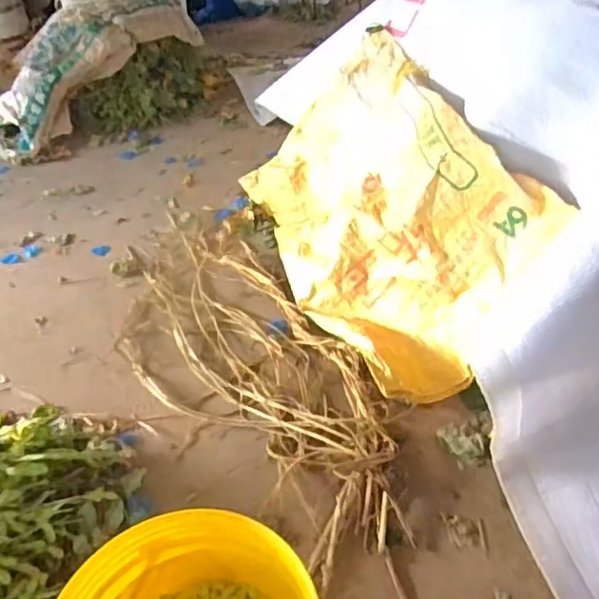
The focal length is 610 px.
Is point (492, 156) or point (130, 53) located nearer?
point (492, 156)

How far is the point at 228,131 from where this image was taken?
1990mm

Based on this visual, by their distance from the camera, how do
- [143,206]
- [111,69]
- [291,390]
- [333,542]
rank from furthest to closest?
[111,69] > [143,206] > [291,390] > [333,542]

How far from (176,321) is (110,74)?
3.771ft

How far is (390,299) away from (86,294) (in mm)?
665

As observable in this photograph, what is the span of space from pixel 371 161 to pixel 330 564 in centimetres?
83.6

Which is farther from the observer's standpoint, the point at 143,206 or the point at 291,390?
the point at 143,206

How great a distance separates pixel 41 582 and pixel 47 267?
81.4 cm

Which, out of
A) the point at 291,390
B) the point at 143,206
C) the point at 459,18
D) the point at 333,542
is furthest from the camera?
the point at 143,206

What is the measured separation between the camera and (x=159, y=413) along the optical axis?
1.066 m

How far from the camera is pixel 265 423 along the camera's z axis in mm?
1017

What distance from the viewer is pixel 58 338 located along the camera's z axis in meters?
1.243

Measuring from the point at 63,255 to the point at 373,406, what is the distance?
2.824 feet

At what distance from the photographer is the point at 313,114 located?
1.605 meters

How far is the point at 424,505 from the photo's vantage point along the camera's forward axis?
2.962ft

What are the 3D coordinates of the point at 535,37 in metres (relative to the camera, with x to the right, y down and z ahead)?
(0.451, -0.500, 1.168)

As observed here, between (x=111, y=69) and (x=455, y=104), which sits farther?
(x=111, y=69)

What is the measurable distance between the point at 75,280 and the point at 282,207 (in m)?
0.555

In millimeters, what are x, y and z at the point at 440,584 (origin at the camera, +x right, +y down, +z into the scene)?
(188, 379, 815)

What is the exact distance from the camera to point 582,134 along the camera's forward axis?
3.163ft

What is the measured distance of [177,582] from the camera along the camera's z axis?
0.701m

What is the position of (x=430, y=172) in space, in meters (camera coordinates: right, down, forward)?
(0.234, -0.227, 1.097)

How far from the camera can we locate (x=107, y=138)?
6.420 feet
